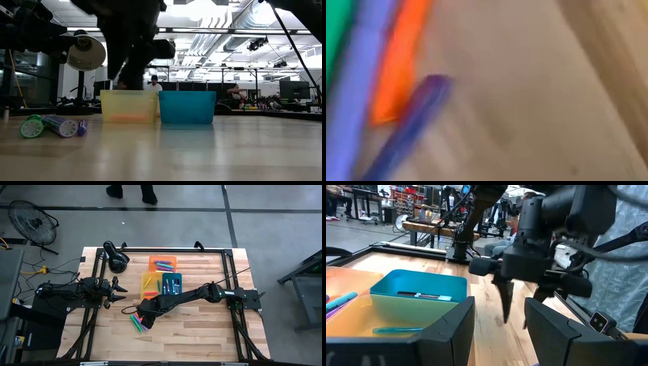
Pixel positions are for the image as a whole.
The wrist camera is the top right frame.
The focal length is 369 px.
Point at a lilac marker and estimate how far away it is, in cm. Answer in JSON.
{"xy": [349, 93], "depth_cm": 16.7}
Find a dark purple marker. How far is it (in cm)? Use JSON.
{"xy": [397, 144], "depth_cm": 17.4}
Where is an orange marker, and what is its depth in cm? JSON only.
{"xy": [405, 35], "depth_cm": 16.8}
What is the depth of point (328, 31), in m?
0.165
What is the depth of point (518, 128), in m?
0.177
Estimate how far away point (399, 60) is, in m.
0.169
